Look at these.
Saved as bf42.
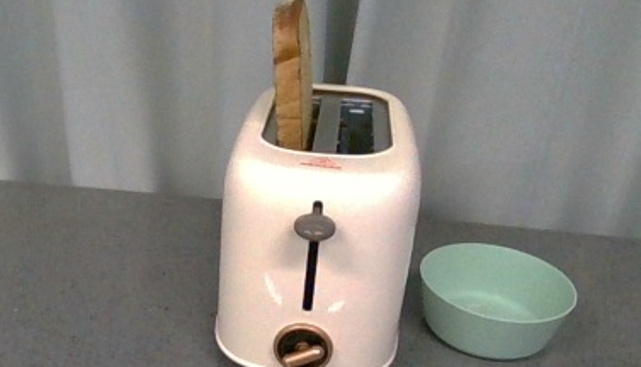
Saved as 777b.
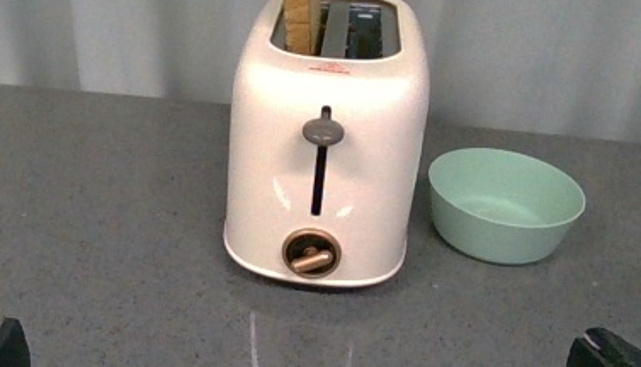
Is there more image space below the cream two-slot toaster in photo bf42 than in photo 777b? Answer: no
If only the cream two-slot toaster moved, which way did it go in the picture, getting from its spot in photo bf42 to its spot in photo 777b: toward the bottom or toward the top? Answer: toward the top
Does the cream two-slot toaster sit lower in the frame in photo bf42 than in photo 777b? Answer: yes
